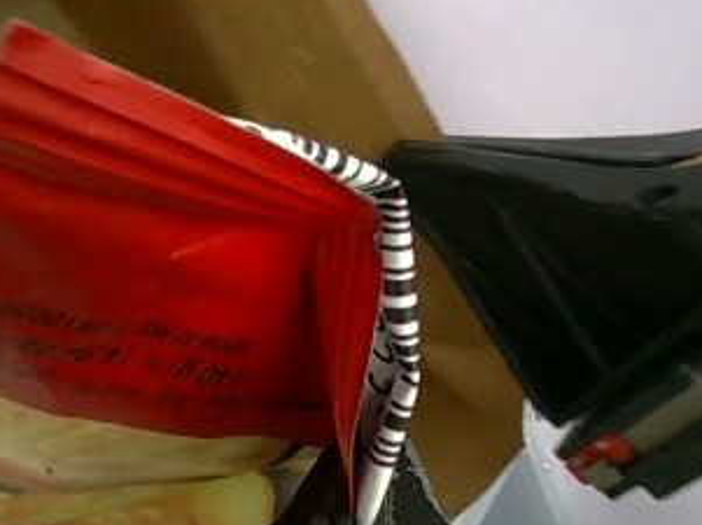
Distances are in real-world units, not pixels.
How far do you reckon point (563, 521) is from point (269, 430)?

32.4 in

How far do you reckon point (262, 423) is from point (486, 82)?

24.9 in

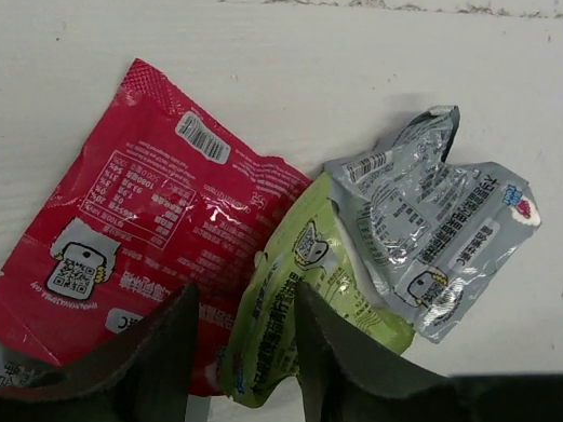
How far do you reckon point (338, 389) is from point (420, 99)?

7.0 in

How far do you reckon point (90, 171) is from point (72, 169)?

0.2 in

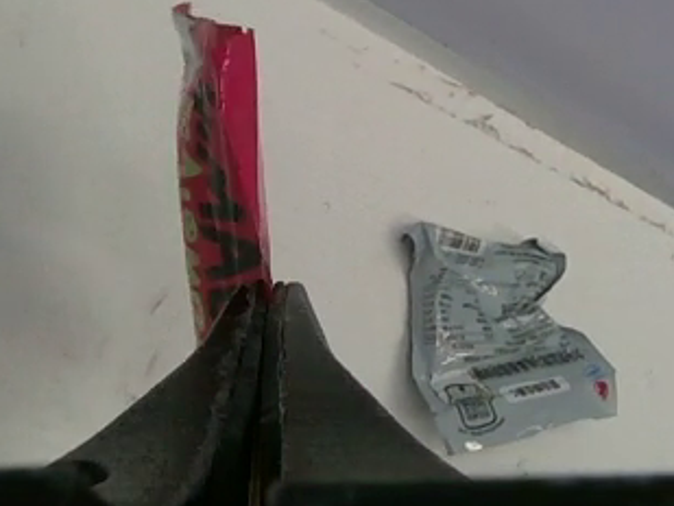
How far do you reckon point (450, 234) is from point (459, 295)?

1.0 in

How far do you reckon point (485, 286) is from point (197, 112)?

9.3 in

